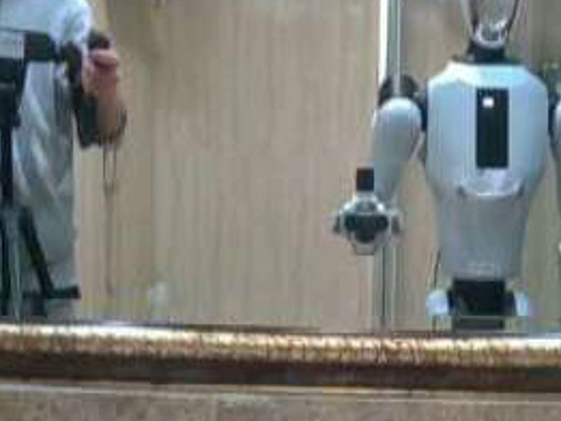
- Would pixel [138, 202] be more than 6 metres from the camera in this shot?
- No
- Distance of pixel [213, 213] from the lens?
- ~2.92 metres
- Distance of pixel [428, 18] from the lens?
- ~2.83 metres
- Could you tell me how far apart pixel [400, 136] and pixel [138, 202] really are?
- ~1.97 metres
- distance camera pixel [274, 185]
- ~2.91 metres
